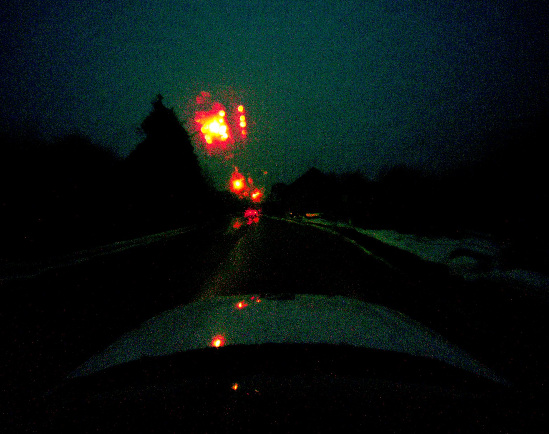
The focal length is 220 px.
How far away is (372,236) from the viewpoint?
11.6 metres

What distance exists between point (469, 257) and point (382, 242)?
3.42m

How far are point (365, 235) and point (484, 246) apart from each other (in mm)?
5117

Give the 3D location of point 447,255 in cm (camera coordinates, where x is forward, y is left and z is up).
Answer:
(658, -512, -113)

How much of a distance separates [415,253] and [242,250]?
19.7ft

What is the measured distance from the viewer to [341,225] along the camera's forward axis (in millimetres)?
20079

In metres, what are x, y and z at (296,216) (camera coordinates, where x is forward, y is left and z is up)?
(38.85, -3.84, 0.12)

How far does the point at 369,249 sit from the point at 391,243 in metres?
1.81

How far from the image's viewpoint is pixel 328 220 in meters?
27.6

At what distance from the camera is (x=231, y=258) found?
23.5ft

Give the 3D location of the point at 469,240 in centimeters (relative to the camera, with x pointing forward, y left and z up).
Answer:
(978, -861, -104)

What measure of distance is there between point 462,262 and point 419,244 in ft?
10.8

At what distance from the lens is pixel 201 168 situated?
69.9 feet

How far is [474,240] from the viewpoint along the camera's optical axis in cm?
996

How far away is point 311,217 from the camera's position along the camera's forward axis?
34426mm

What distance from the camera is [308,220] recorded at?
2965 centimetres

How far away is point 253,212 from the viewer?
4836 cm

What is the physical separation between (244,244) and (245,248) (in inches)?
42.7
